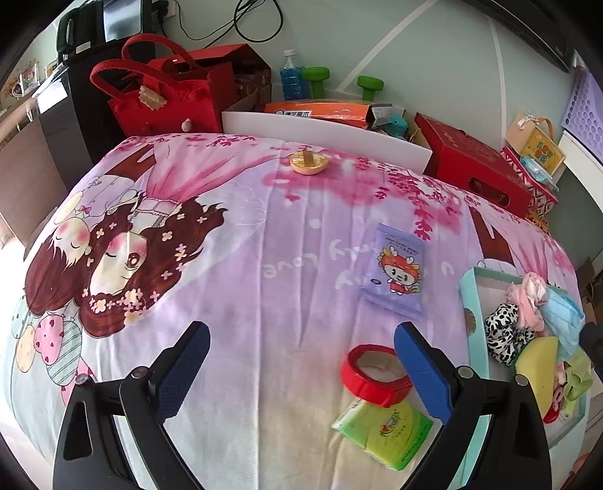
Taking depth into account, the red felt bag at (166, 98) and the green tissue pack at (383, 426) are 57.7 centimetres apart.
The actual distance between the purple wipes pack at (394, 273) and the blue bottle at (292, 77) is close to 59.0 centimetres.
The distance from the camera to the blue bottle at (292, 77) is 48.7 centimetres.
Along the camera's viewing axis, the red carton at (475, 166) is 37.8 centimetres out.
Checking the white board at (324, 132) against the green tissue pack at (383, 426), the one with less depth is the green tissue pack.
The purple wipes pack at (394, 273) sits 20.2 centimetres from the camera.
